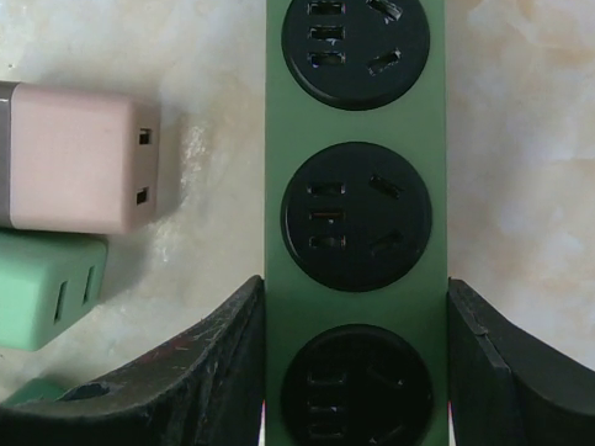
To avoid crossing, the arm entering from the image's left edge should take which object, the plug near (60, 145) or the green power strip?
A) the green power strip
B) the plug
B
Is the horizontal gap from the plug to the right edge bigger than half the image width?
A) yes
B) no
A
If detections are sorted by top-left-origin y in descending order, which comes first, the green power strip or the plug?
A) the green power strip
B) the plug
B
